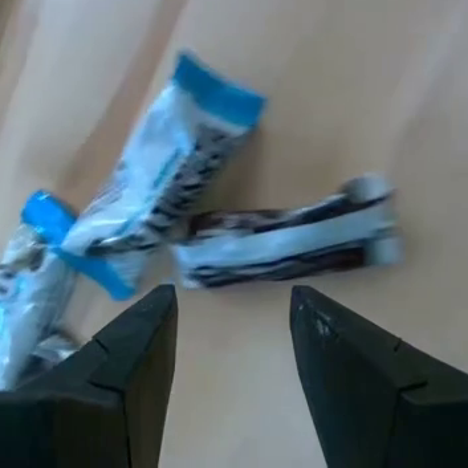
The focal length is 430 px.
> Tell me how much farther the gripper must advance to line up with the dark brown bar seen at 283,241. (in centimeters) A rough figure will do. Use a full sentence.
The approach depth from the fingertips to the dark brown bar seen at 283,241 is about 3 centimeters.
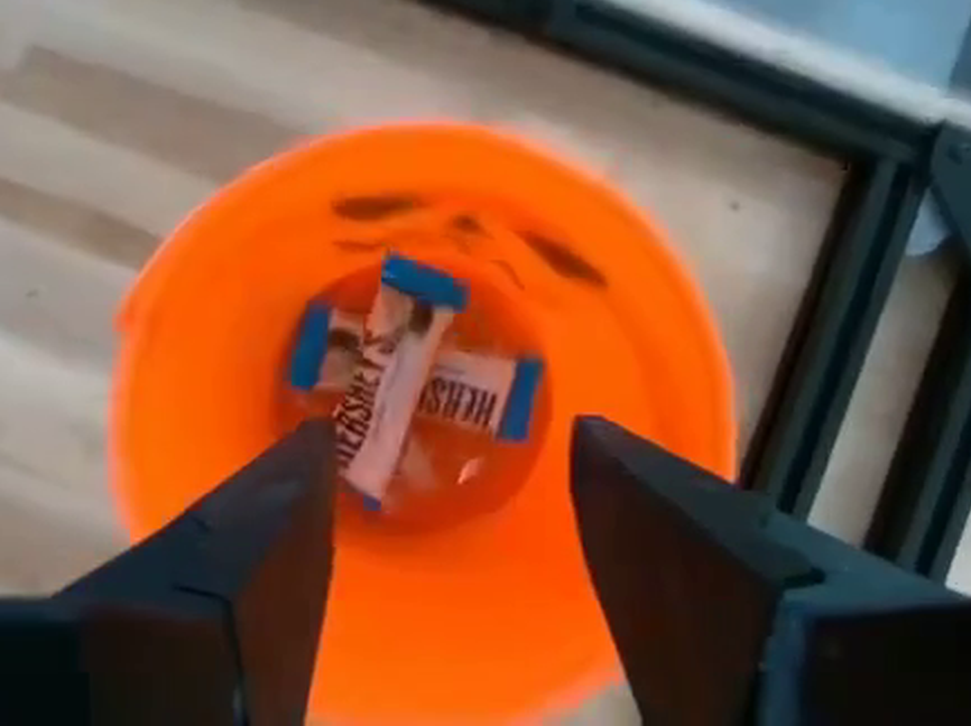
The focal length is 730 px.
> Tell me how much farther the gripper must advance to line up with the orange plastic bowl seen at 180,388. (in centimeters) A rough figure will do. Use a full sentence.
The approach depth from the fingertips to the orange plastic bowl seen at 180,388 is about 8 centimeters.
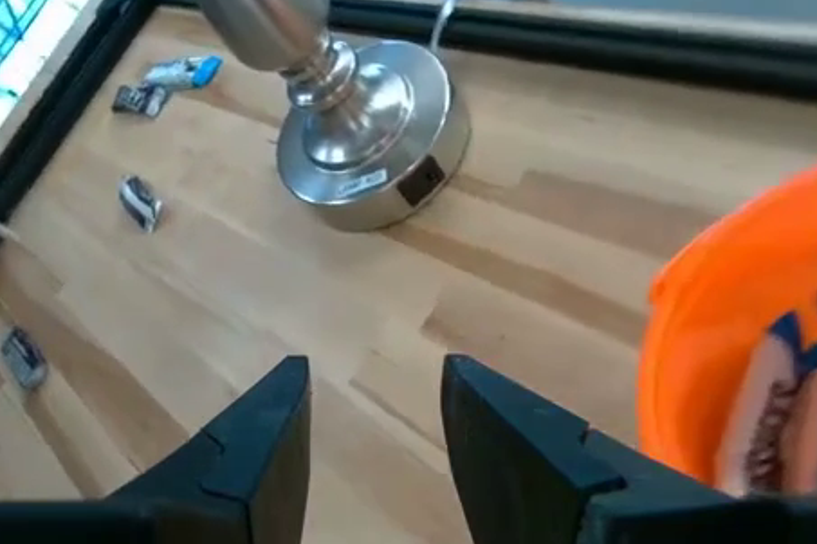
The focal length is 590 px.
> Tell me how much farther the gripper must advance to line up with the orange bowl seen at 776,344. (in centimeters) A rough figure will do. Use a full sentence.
The approach depth from the fingertips to the orange bowl seen at 776,344 is about 9 centimeters.
